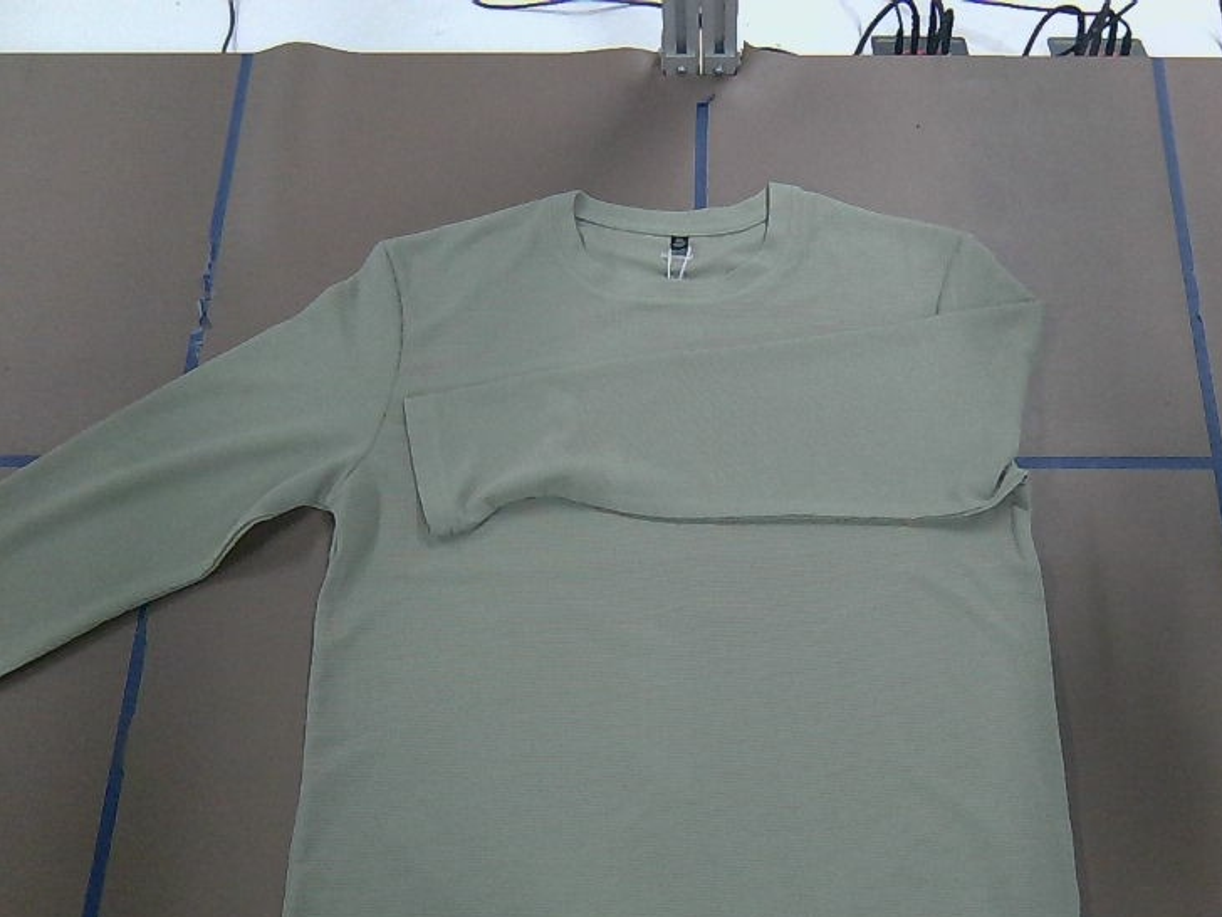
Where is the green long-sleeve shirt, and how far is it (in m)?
(668, 674), 0.834 m
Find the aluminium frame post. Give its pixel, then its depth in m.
(699, 37), 0.997 m
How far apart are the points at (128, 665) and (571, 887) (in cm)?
35.4
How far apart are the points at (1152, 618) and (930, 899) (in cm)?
26.6
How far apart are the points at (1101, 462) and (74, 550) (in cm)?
77.0
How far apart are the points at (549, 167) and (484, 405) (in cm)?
23.4
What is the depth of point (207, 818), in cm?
79.6
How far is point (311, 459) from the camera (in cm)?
87.9
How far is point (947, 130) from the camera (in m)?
1.019
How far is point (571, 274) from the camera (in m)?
0.952
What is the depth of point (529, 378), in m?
0.915
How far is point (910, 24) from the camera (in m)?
1.145
